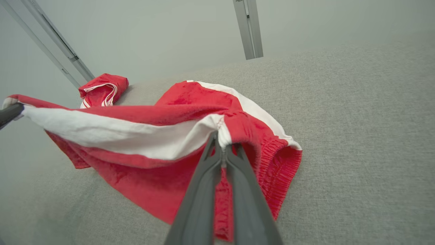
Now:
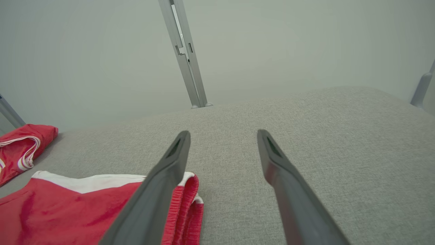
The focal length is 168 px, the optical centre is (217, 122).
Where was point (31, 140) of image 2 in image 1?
[109, 87]
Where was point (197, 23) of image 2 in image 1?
out of view
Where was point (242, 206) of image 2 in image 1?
[333, 144]
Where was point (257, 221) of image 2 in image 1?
[354, 159]
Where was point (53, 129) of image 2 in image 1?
[125, 79]
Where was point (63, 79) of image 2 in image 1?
[126, 38]
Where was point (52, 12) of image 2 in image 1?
out of view
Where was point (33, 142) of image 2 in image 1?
[111, 89]
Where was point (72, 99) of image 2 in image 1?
[135, 58]
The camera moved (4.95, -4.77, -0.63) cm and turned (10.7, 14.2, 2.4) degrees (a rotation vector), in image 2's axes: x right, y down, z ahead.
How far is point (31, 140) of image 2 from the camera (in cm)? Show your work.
Same point in image 1: (109, 87)
Lens distortion: too large to triangulate
Estimated depth ~ 39.2 cm
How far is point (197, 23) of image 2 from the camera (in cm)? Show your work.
Same point in image 1: out of view, so can't triangulate
Estimated depth ~ 60.3 cm
